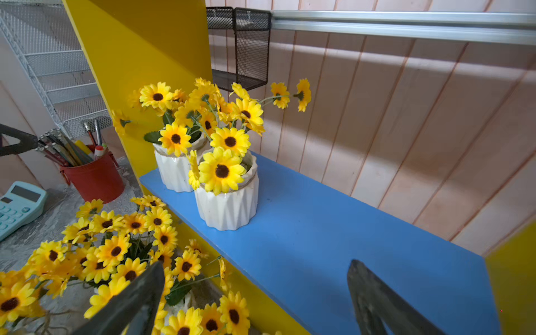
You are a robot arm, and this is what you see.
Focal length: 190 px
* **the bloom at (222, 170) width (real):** 33 millimeters
